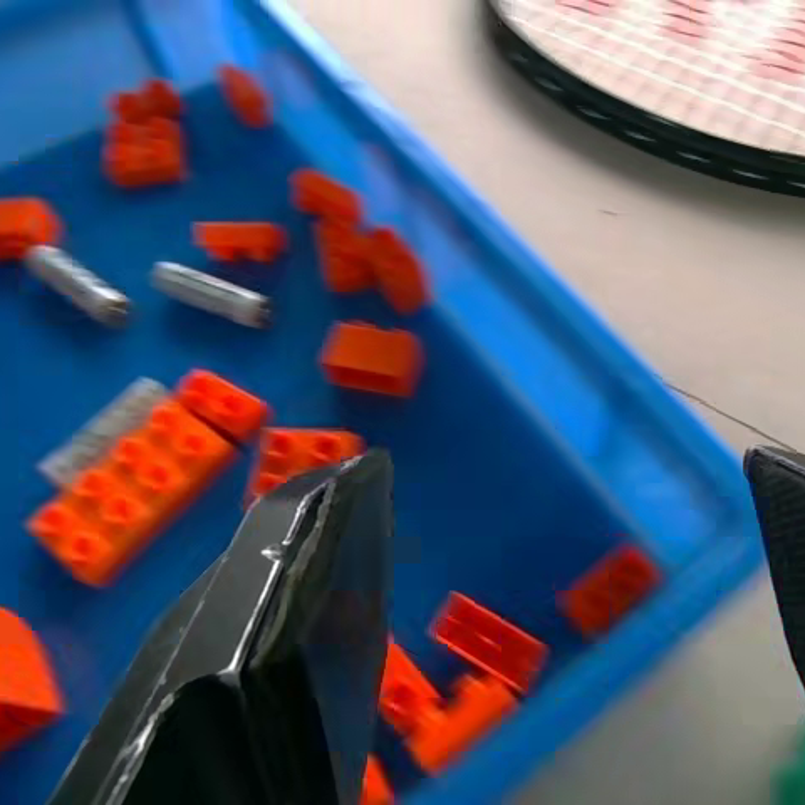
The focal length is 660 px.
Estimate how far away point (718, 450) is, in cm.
15.6
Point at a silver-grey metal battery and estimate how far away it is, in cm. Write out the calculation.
Location: (190, 285)
Endpoints: (153, 273), (270, 315)
Apparent size = √((270 − 153)² + (315 − 273)²) = 124 px
Actual size ≈ 4.7 cm
Distance = focal length × actual size / apparent size = 660 × 4.7 / 124 = 25.0 cm
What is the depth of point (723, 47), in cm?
30.2
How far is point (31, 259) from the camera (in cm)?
25.2
